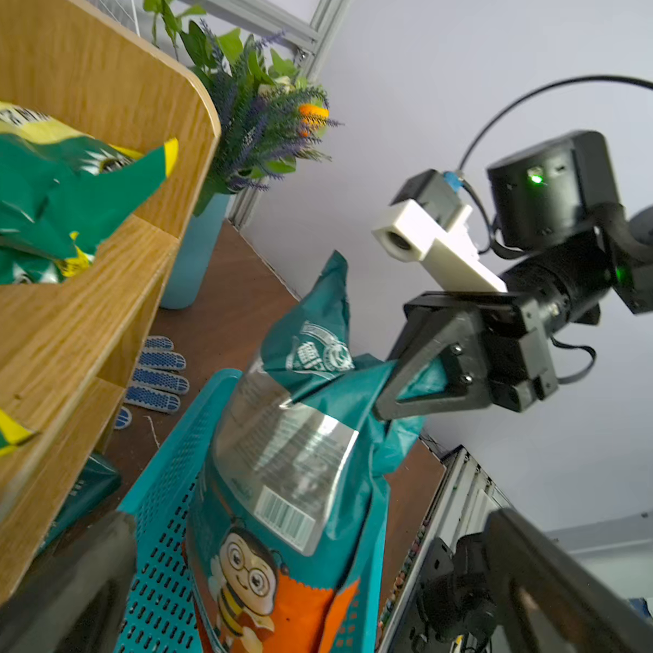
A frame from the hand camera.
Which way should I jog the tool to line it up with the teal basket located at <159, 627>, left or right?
left
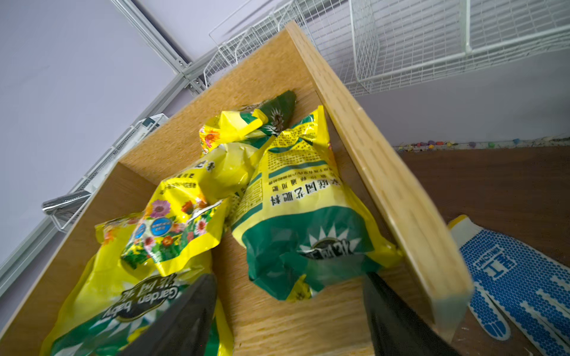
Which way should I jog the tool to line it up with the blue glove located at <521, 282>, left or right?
right
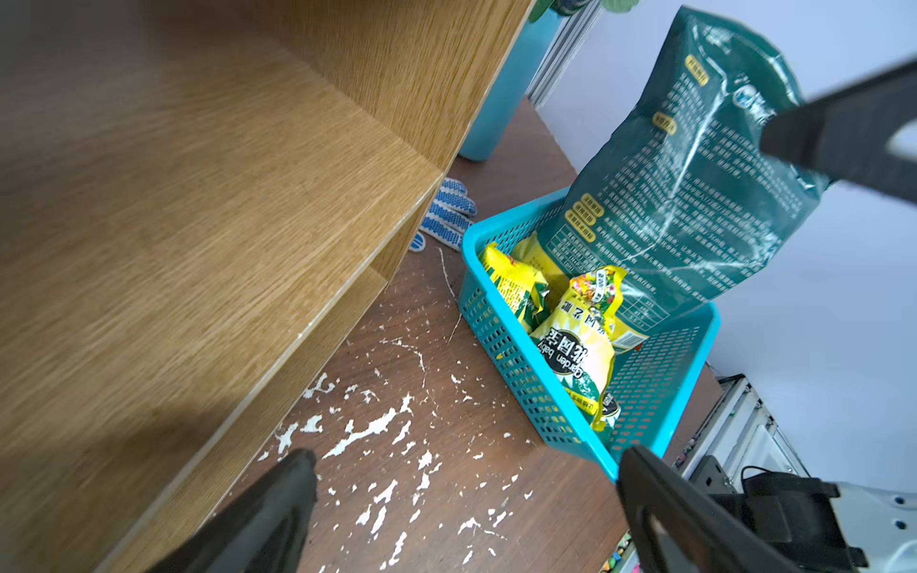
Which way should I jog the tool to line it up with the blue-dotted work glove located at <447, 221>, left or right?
left
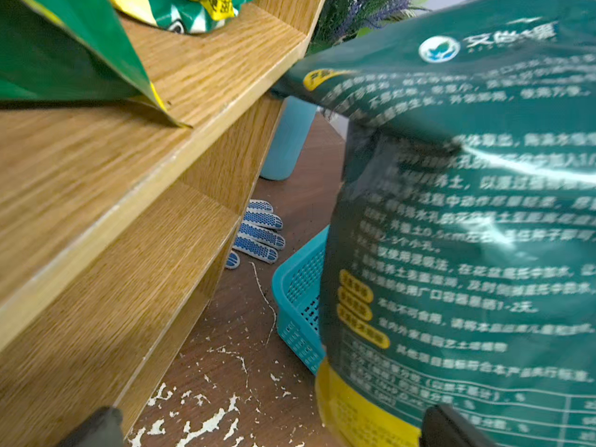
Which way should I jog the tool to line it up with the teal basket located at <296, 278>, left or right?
right
